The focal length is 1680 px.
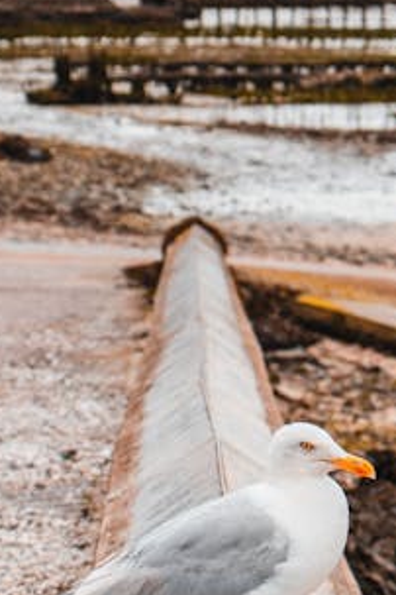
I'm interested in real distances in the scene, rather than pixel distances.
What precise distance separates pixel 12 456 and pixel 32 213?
11.4 metres

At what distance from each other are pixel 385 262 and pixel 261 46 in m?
29.1

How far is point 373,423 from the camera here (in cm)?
1031

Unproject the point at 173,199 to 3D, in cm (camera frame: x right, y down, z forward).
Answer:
(-33, -132, 2258)

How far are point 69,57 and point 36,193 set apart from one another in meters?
18.2

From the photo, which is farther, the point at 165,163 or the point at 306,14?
the point at 306,14

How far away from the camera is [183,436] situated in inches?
257

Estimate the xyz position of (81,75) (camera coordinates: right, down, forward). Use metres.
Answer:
(-2.68, -5.08, 38.45)

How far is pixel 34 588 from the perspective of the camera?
6309mm

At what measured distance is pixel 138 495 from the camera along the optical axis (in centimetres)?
611

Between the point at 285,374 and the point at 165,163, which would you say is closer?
the point at 285,374

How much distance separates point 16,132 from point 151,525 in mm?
23537

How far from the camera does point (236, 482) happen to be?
573cm

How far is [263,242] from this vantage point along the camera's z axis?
1914 centimetres

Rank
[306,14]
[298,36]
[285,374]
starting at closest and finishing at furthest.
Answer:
[285,374] → [298,36] → [306,14]

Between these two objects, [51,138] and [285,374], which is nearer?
[285,374]

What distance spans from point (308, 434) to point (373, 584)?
3.54m

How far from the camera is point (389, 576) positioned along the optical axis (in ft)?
23.9

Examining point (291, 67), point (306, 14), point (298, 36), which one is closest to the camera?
point (291, 67)

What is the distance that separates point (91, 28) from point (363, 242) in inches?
1198

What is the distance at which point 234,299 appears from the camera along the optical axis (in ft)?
35.0

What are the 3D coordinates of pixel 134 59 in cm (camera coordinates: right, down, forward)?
(-156, -582, 4109)

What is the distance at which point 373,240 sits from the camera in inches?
797
